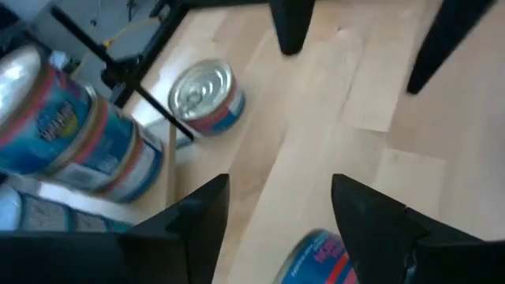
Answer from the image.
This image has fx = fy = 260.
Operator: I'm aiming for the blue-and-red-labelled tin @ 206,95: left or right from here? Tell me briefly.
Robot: I'd say left.
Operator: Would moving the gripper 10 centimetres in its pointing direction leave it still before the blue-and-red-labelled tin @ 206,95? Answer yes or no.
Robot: yes
